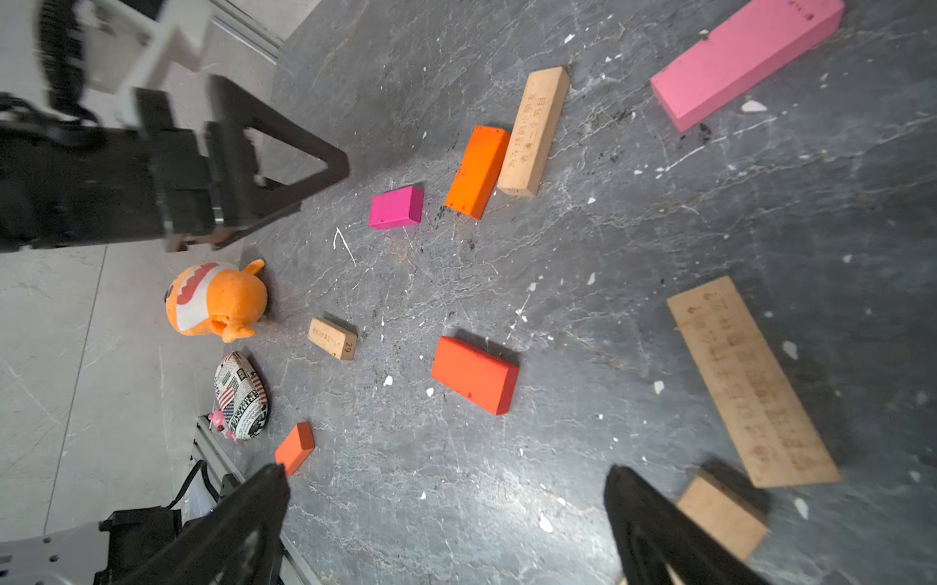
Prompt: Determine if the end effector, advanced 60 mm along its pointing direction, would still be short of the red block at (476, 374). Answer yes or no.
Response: Yes

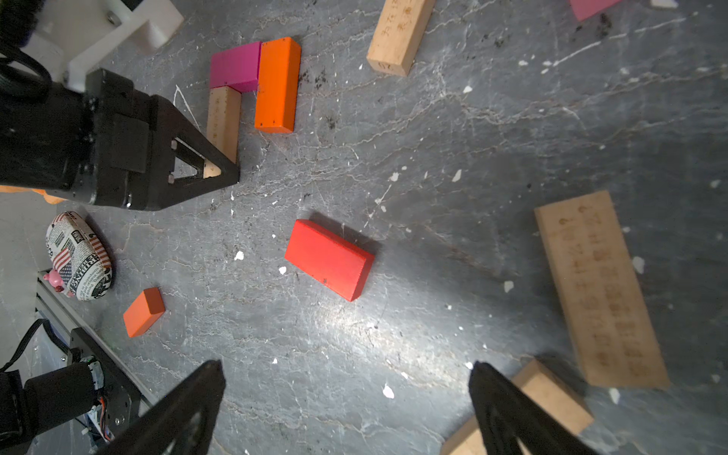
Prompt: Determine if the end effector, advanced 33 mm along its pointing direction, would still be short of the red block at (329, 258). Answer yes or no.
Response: Yes

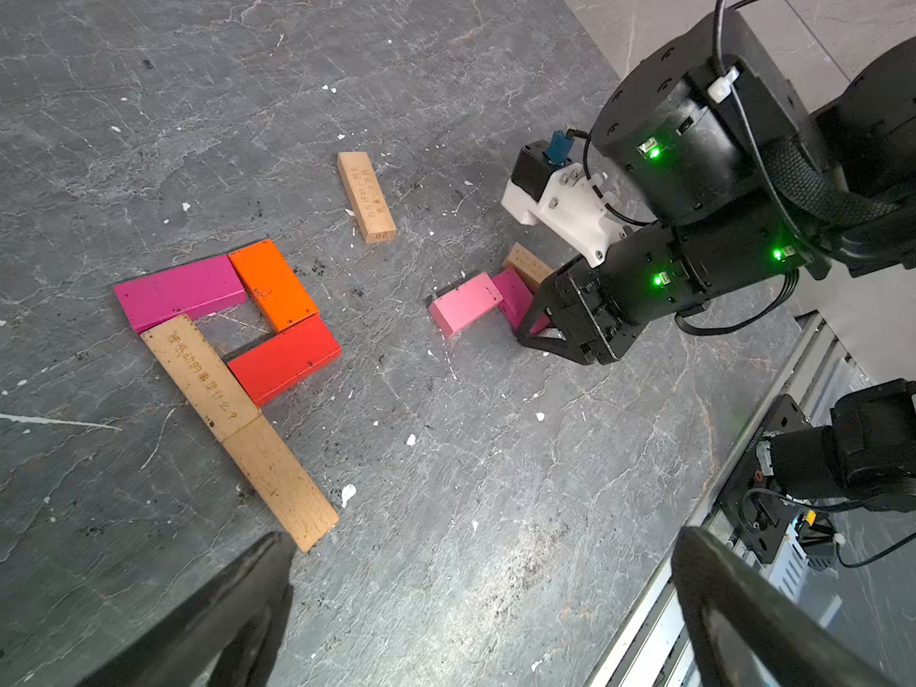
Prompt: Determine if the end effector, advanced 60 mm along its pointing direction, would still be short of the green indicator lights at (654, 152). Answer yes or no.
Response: Yes

